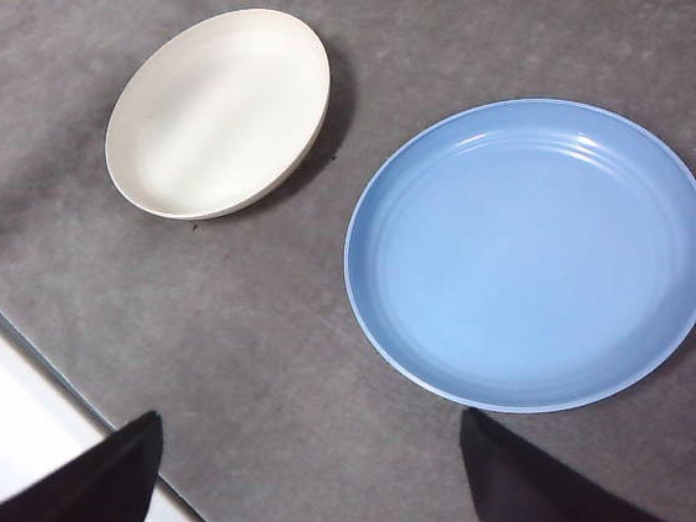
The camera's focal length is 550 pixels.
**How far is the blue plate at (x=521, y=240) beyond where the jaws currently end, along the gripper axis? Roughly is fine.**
roughly 9 in

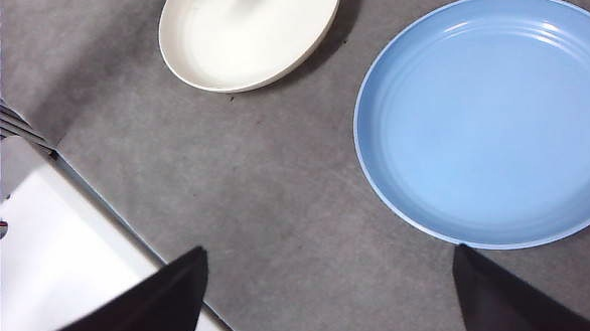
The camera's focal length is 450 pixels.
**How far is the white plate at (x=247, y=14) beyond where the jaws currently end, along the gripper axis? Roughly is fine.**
roughly 15 in

